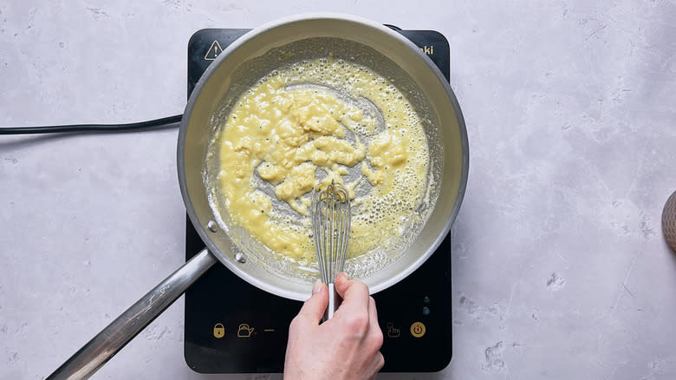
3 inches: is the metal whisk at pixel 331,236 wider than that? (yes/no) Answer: No
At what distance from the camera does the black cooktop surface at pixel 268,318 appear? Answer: 30.6 inches
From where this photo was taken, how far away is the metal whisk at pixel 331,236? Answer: 30.2 inches
